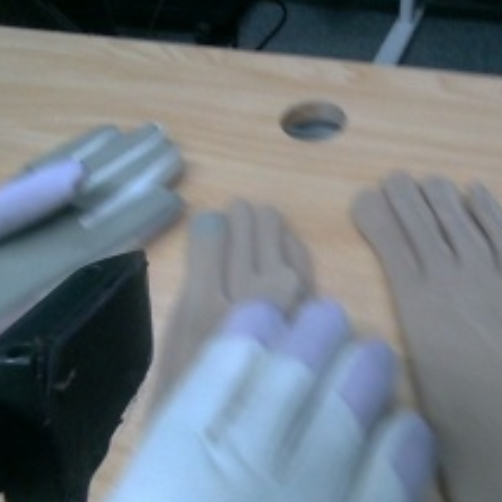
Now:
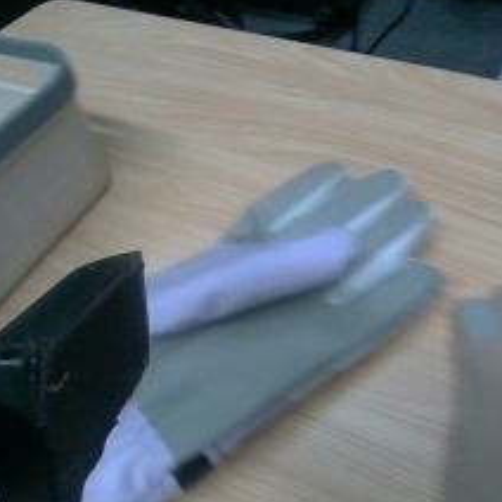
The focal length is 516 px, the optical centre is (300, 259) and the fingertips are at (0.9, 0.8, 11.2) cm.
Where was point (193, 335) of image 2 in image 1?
out of view
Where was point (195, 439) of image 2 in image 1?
out of view
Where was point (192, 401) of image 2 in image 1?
out of view
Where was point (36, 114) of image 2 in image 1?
out of view
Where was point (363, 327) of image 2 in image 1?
[106, 240]
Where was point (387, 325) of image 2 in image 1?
[128, 237]
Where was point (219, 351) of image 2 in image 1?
out of view
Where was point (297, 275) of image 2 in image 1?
[36, 198]
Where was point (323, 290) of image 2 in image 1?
[76, 215]
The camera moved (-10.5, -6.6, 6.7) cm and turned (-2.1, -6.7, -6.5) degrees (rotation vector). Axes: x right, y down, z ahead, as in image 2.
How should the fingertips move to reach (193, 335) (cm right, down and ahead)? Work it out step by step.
In image 1: out of view, so can't triangulate
Depth by eye ≈ 23.8 cm
Right of the camera = (x - centre x) · depth / focal length = (193 - 300) · 23.8 / 516 = -4.9 cm
Down from the camera = (y - centre y) · depth / focal length = (335 - 259) · 23.8 / 516 = 3.5 cm
Offset = (right, down, depth) - fingertips = (-4.9, 3.5, 23.8) - (0.9, 0.8, 11.2) = (-5.8, 2.7, 12.6) cm
Between the fingers? no
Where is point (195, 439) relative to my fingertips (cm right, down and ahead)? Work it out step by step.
In image 1: out of view, so can't triangulate
Depth by eye ≈ 21.0 cm
Right of the camera = (x - centre x) · depth / focal length = (195 - 300) · 21.0 / 516 = -4.3 cm
Down from the camera = (y - centre y) · depth / focal length = (439 - 259) · 21.0 / 516 = 7.3 cm
Offset = (right, down, depth) - fingertips = (-4.3, 7.3, 21.0) - (0.9, 0.8, 11.2) = (-5.2, 6.5, 9.8) cm
Between the fingers? no
